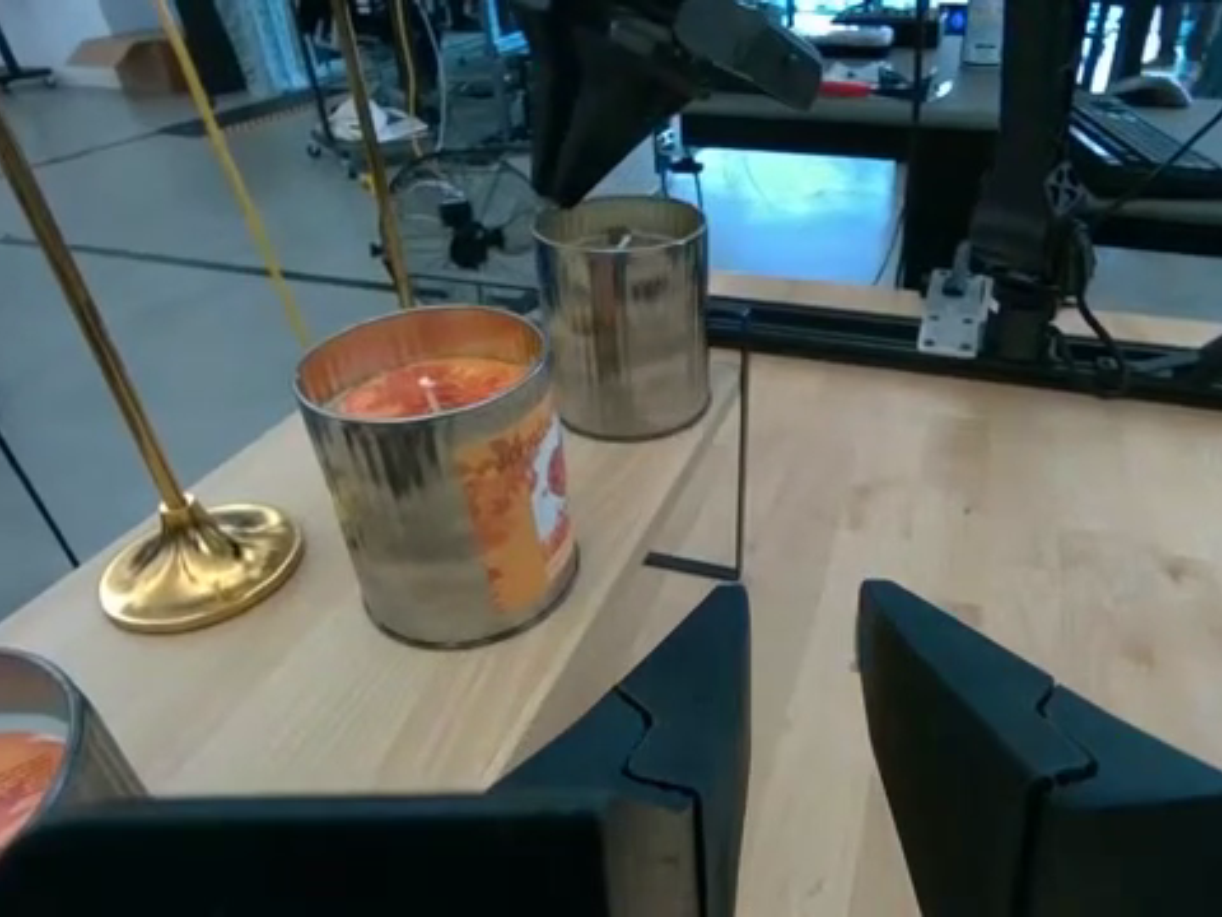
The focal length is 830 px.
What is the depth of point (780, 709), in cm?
43.3
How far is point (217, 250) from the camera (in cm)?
332.0
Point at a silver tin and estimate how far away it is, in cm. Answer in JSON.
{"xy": [449, 475], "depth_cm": 23.3}
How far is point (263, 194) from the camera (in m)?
3.92
